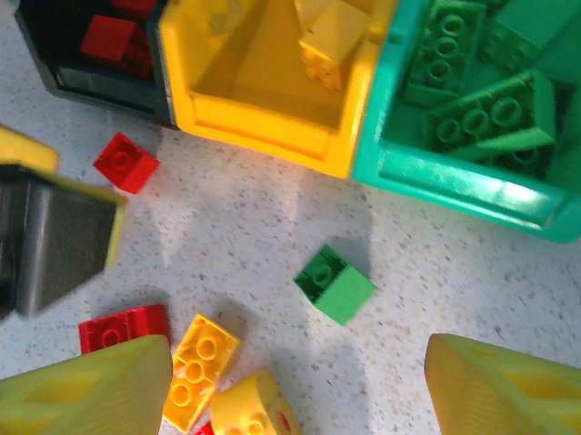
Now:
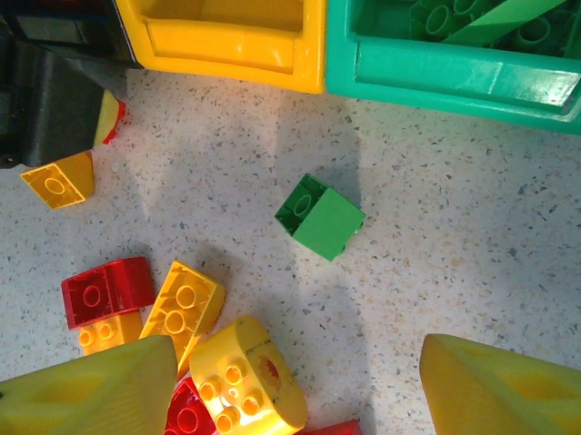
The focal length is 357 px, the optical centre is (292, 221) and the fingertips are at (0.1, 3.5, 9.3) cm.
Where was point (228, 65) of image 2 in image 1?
[264, 143]
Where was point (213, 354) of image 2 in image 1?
[234, 408]
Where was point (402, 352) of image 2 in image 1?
[399, 411]
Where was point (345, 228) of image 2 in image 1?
[357, 299]
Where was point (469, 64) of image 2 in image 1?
[474, 177]
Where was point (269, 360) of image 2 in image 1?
[282, 414]
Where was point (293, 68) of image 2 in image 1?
[324, 156]
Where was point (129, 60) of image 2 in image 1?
[166, 122]
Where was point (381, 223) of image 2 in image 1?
[387, 294]
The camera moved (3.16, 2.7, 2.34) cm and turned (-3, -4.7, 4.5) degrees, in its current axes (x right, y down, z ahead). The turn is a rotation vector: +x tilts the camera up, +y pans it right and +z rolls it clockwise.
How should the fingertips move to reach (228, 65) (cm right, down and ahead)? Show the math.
Match in image 1: (264, 143)
Lens distortion: small
Without the rotation = (264, 143) rotated by (3, 4.7, -4.5) degrees = (286, 125)
Shift in y = 125 - 65 = 60 px
Pixels from centre = 125 - 221 = -96 px
Depth = (focal length * move down - pixels from centre * move ahead) / shift = (357 * 2.7 - (-96) * 2.34) / 60 = (963.9 - (-224.64)) / 60 = 1188.54 / 60 = 19.8 cm
Right of the camera = (x - centre x) * depth / focal length = (228 - 292) * 19.8 / 357 = -3.5 cm
Down from the camera = (y - centre y) * depth / focal length = (65 - 221) * 19.8 / 357 = -8.7 cm
Offset = (right, down, depth) - fingertips = (-3.5, -8.7, 19.8) - (0.1, 3.5, 9.3) = (-3.6, -12.2, 10.5) cm
Is that point where the fingertips would close? no
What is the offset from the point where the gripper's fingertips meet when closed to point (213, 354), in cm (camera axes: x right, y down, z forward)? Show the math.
Match in image 1: (234, 408)
Lens distortion: small
Without the rotation = (234, 408) rotated by (3, 4.7, -4.5) degrees = (278, 386)
Shift in x = 278 - 213 = 65 px
Pixels from centre = 278 - 292 = -14 px
Depth = (focal length * move right - pixels from centre * move ahead) / shift = (357 * 3.16 - (-14) * 2.34) / 65 = (1128.12 - (-32.76)) / 65 = 1160.88 / 65 = 17.9 cm
Right of the camera = (x - centre x) * depth / focal length = (213 - 292) * 17.9 / 357 = -4.0 cm
Down from the camera = (y - centre y) * depth / focal length = (354 - 221) * 17.9 / 357 = 6.7 cm
Offset = (right, down, depth) - fingertips = (-4.0, 6.7, 17.9) - (0.1, 3.5, 9.3) = (-4.1, 3.2, 8.6) cm
Is that point where the fingertips would close? no
